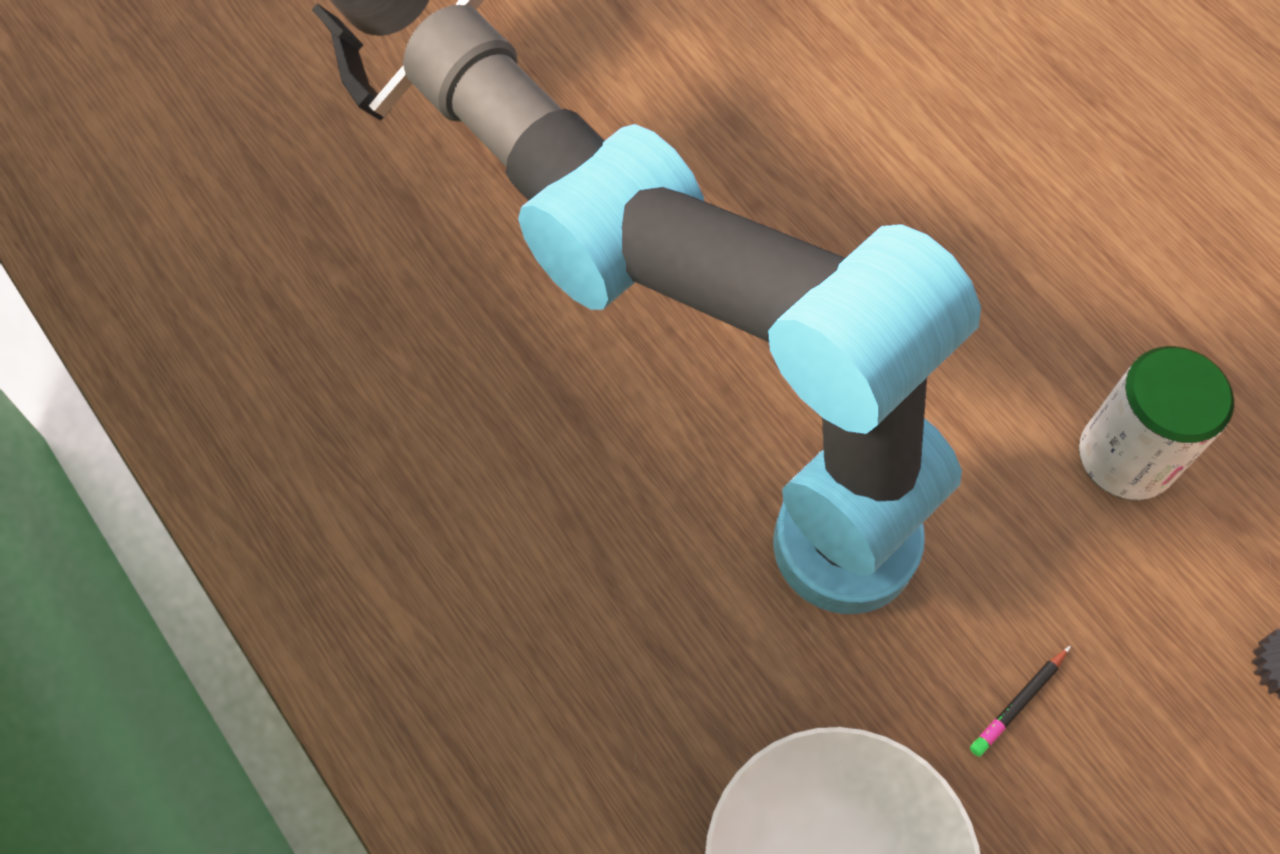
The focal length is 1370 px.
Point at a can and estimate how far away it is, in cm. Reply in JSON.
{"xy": [1156, 422], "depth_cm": 92.3}
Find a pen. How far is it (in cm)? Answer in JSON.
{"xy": [1017, 704], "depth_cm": 94.1}
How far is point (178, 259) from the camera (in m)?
1.088
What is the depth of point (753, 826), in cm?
89.7
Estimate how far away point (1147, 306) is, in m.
1.090
